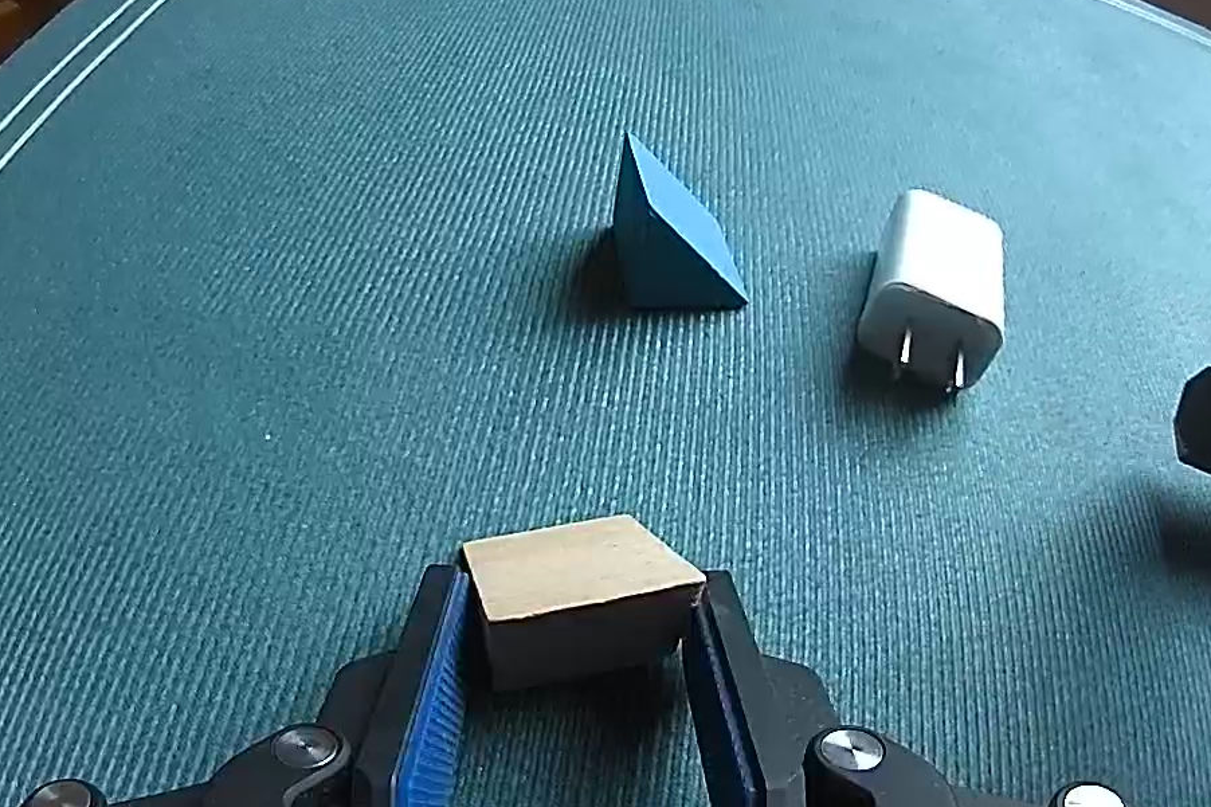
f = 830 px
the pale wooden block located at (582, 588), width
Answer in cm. Probably around 3.3 centimetres.
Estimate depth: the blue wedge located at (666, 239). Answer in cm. The camera is 16.4 centimetres from the blue wedge located at (666, 239).
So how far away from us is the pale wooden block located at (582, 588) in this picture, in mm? 116 millimetres or so.
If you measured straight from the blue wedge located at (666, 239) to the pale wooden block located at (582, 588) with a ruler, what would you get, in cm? The distance is about 7.8 centimetres.
